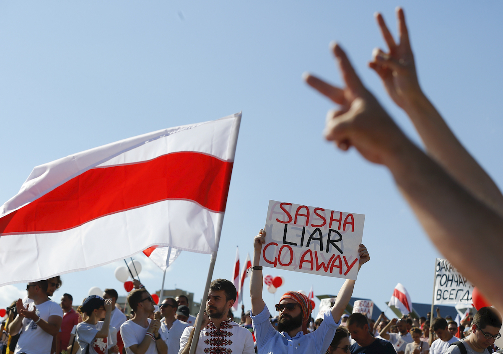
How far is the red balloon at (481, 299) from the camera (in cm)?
549.4
